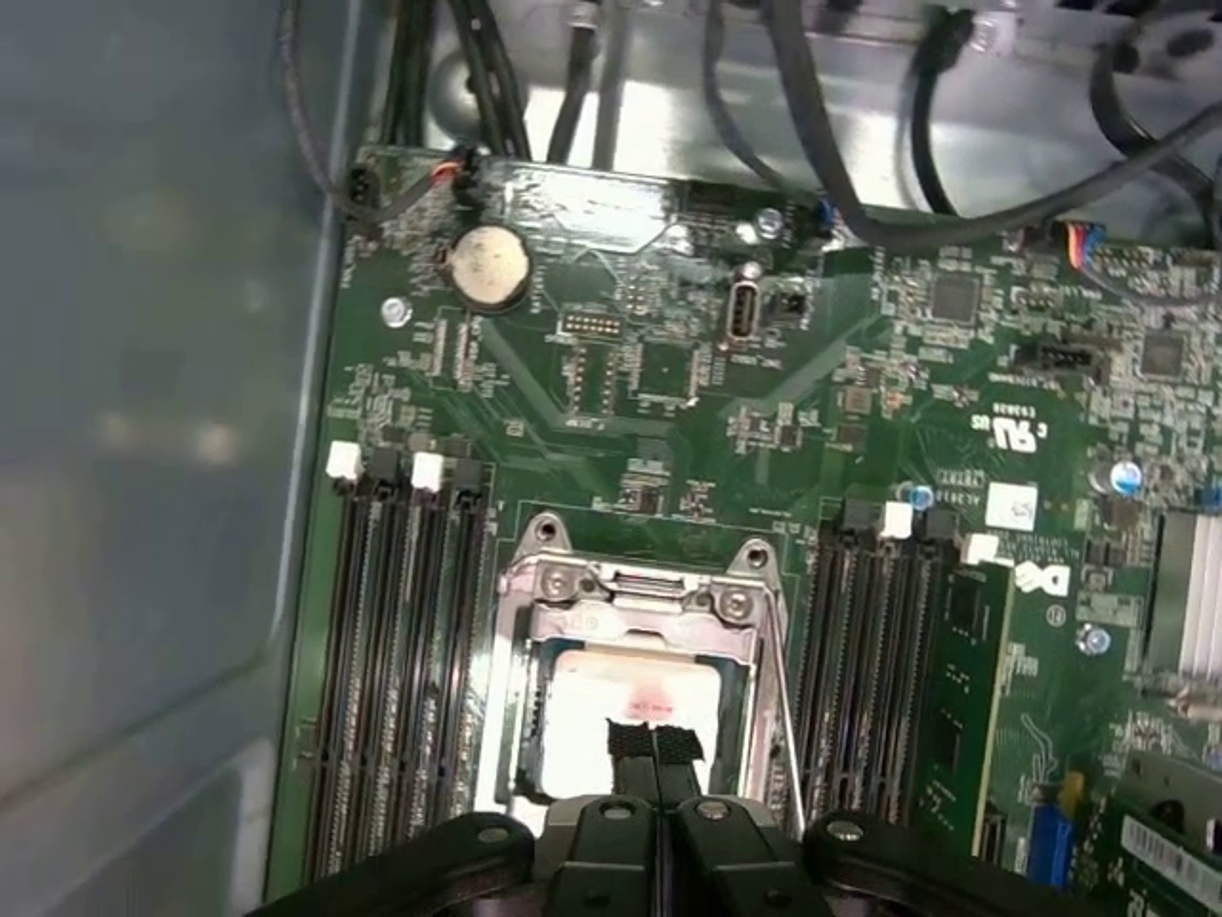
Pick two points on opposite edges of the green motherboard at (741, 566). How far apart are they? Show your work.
True size: about 22.6 cm
Opposite edges: (311, 520), (1150, 610)
Size in the image = sqrt((1150 - 311)^2 + (610 - 520)^2) = 844 px
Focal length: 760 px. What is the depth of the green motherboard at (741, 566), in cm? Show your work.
Distance from the camera = focal length * true size / size in the image = 760 * 22.6 / 844 = 20.4 cm
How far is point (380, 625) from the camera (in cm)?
19.8
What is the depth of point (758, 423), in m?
0.201
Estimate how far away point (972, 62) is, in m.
0.214
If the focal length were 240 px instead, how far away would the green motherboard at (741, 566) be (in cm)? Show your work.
Distance from the camera = focal length * true size / size in the image = 240 * 22.6 / 844 = 6.4 cm
